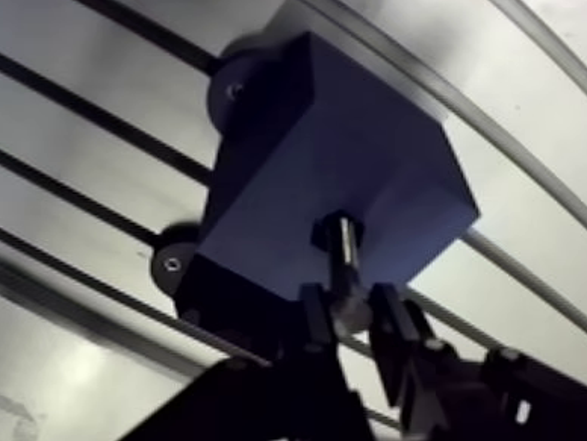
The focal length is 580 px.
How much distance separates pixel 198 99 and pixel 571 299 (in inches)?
9.54

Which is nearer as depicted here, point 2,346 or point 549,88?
point 549,88

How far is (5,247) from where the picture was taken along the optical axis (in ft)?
0.997

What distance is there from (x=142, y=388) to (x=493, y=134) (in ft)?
0.853

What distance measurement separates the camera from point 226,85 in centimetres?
23.6

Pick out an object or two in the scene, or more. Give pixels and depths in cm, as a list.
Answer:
- blue block (318,141): 18.5 cm

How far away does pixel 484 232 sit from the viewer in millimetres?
292

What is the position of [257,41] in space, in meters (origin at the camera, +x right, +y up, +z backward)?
(-0.014, 0.075, -0.235)

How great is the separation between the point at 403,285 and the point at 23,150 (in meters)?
0.191

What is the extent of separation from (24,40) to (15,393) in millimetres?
255

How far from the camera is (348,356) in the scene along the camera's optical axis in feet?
1.158

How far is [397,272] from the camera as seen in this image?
0.215m

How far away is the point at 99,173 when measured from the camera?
0.897 feet

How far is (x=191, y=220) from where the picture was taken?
29.1 centimetres

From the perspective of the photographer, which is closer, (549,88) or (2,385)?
(549,88)

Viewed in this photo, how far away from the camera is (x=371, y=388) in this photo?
37.3 cm

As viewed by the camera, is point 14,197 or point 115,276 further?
point 115,276

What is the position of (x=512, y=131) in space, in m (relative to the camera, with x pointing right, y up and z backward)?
(0.103, 0.042, -0.257)
